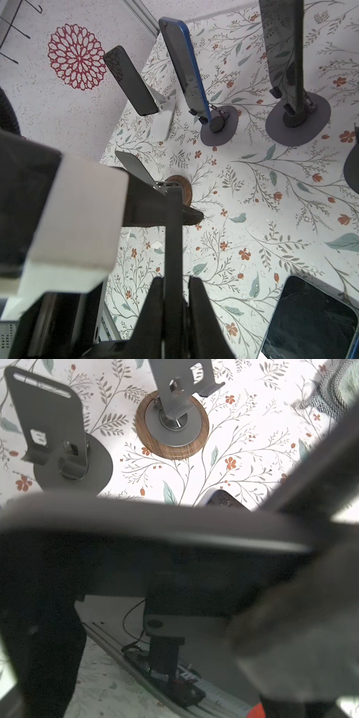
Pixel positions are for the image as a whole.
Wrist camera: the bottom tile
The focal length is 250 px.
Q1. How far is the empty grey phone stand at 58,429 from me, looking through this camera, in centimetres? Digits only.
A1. 19.9

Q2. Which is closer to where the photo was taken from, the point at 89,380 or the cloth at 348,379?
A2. point at 89,380

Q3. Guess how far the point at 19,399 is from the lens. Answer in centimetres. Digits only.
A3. 18.0

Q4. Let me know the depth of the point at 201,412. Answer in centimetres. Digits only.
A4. 30.7

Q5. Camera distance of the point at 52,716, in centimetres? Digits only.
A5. 8.0

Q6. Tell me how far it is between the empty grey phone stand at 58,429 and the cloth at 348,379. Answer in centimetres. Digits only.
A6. 39.0

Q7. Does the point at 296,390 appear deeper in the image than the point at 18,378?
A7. Yes.

